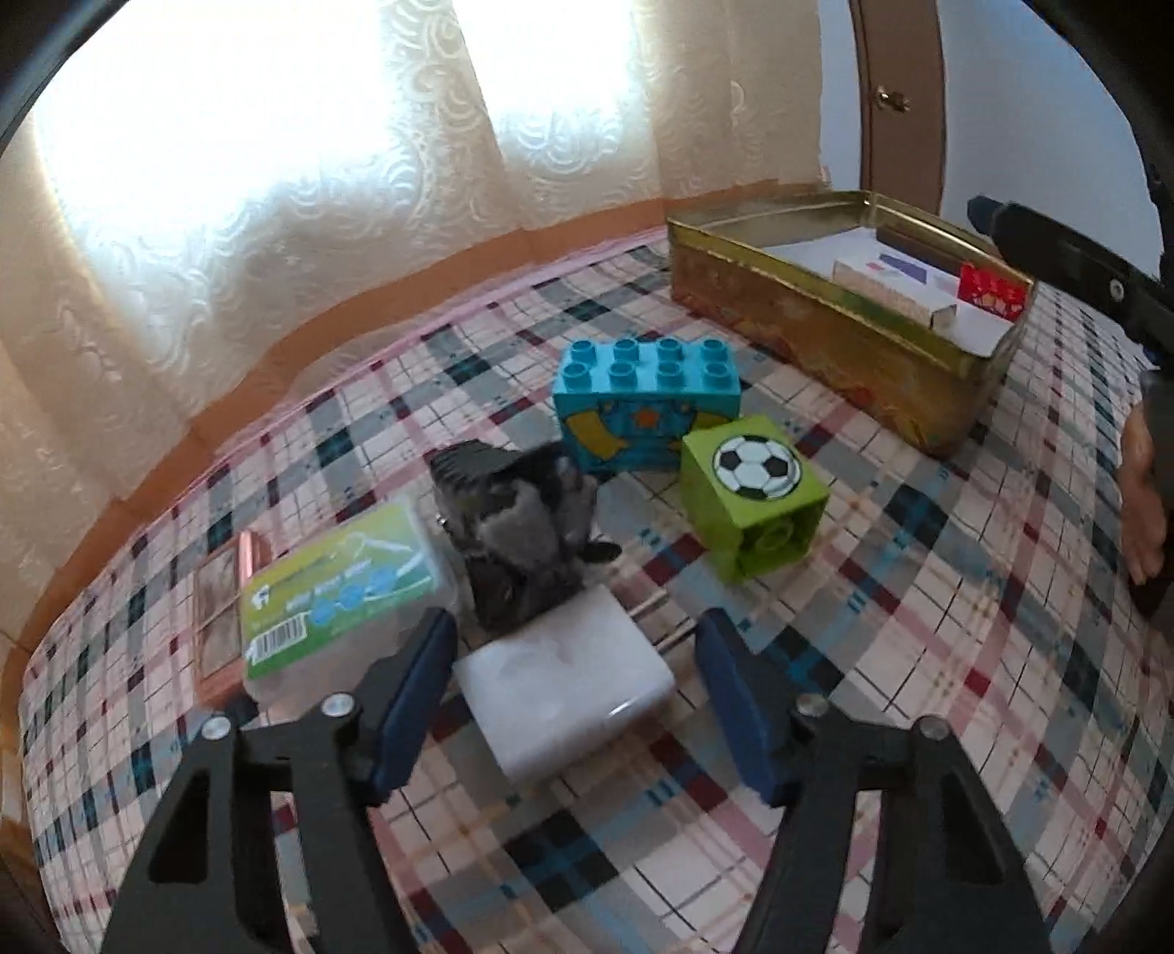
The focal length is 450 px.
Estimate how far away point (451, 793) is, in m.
0.104
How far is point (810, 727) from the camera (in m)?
0.065
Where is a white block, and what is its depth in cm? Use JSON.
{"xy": [560, 687], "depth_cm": 10.1}
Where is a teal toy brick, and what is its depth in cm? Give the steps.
Position in the image: (629, 398)
Opposite edges: (555, 405), (740, 403)
Size in the image = √((740 - 555)² + (405 - 403)²) = 185 px
True size ≈ 6.2 cm
Distance from the camera = focal length · true size / size in the image = 450 · 6.2 / 185 = 15.1 cm
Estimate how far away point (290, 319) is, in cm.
24.8
